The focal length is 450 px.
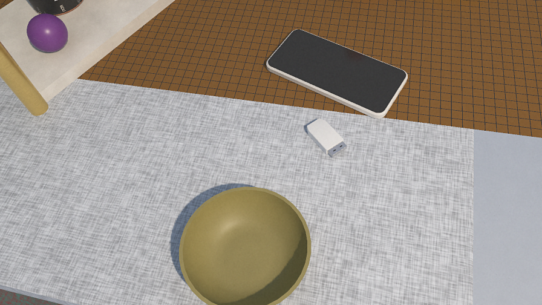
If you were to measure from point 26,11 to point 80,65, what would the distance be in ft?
0.408

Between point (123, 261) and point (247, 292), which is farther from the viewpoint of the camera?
point (123, 261)

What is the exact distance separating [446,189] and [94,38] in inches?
16.38

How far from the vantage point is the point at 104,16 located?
0.544m

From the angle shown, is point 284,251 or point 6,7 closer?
point 284,251

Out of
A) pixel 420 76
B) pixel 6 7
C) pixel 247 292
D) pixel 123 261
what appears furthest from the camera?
pixel 6 7

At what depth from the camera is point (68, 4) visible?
0.540 m

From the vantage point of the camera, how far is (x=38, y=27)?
0.483 metres

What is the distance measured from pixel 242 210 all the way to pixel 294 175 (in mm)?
64

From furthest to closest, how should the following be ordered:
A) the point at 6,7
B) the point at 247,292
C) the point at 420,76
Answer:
1. the point at 6,7
2. the point at 420,76
3. the point at 247,292

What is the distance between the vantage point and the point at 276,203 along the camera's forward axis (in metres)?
0.390

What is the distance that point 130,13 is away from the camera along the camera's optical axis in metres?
0.544

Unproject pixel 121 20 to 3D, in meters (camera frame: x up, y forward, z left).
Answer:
(0.157, 0.539, 0.177)

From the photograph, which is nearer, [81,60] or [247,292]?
[247,292]

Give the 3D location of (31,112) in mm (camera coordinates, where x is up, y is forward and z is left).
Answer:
(43, 485, 256)

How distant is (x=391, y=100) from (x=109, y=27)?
33.5 cm

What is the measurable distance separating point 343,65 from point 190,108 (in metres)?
0.172

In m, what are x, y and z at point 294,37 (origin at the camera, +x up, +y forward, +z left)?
(0.132, 0.518, -0.027)

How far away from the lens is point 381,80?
47.6 centimetres

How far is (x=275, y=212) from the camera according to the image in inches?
15.52

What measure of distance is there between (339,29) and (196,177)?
24.6 cm

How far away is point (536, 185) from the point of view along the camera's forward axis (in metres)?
1.221

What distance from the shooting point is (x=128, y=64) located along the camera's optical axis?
0.522m
